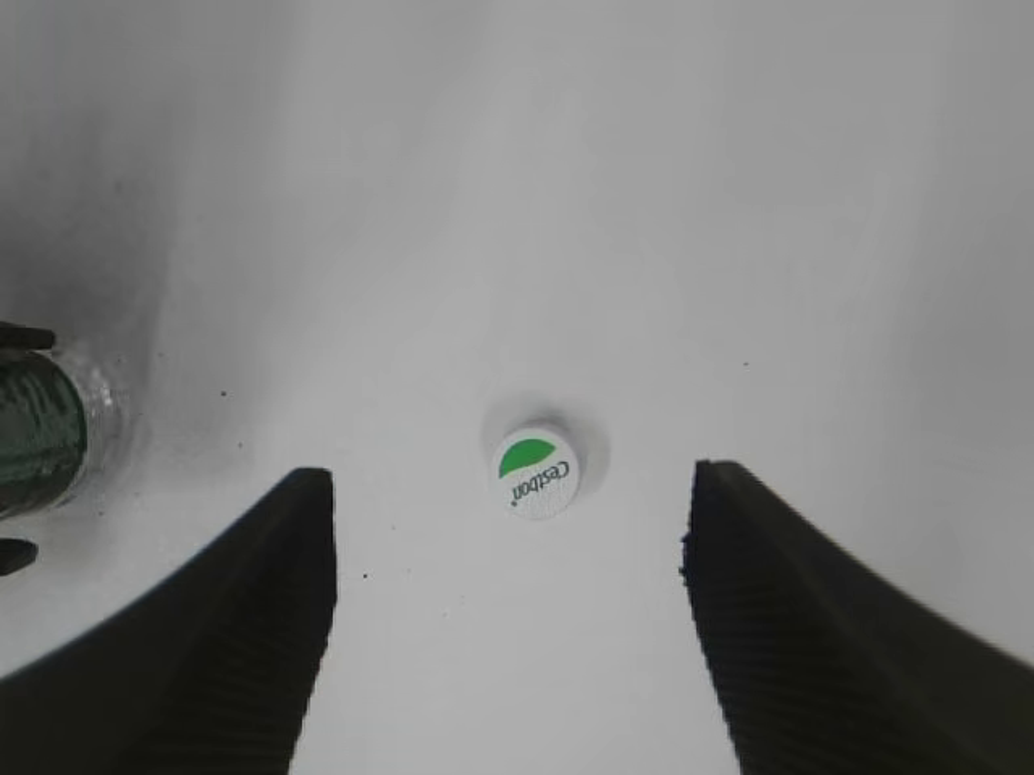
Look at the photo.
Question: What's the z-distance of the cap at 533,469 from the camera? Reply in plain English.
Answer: Looks like 276 mm.

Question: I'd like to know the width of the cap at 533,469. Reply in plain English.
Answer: Probably around 29 mm.

